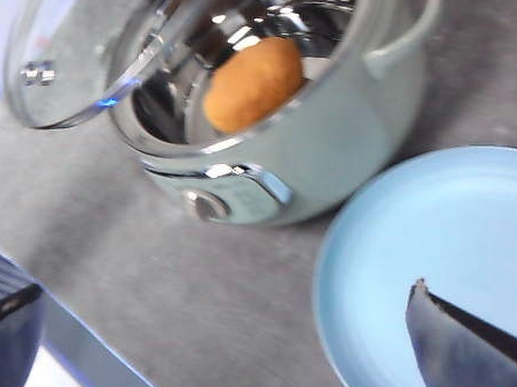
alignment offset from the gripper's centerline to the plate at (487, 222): 7.0 in right, 2.8 in down.
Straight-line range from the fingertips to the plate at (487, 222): 11.2 in.
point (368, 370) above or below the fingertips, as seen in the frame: Below.
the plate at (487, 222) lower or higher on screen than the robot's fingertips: Higher.
